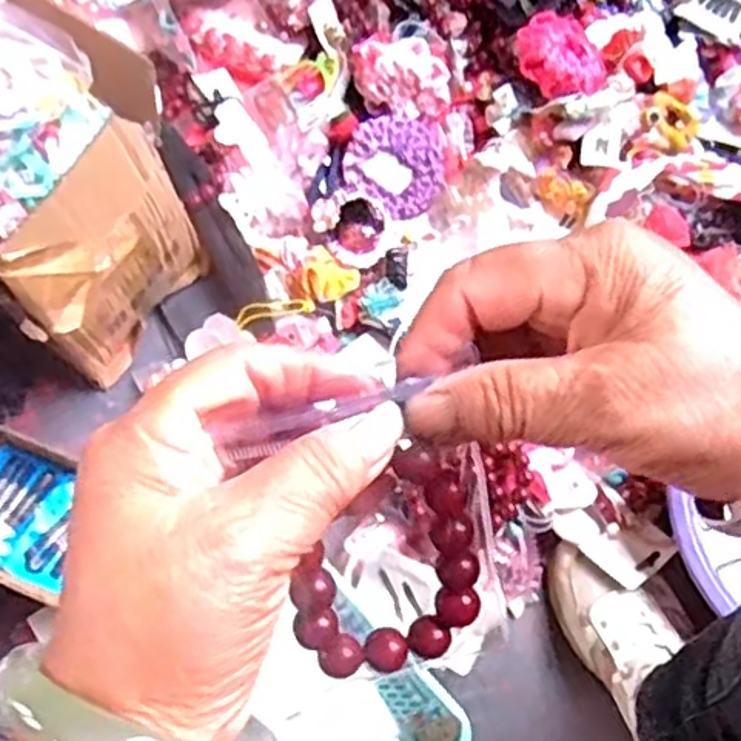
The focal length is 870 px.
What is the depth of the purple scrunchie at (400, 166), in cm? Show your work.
Edges: (395, 113), (395, 220)
True size ≈ 10.3 cm
Size in pixels = 220 − 113 = 107 px
Distance = focal length × true size / size in pixels = 870 × 10.3 / 107 = 83.7 cm
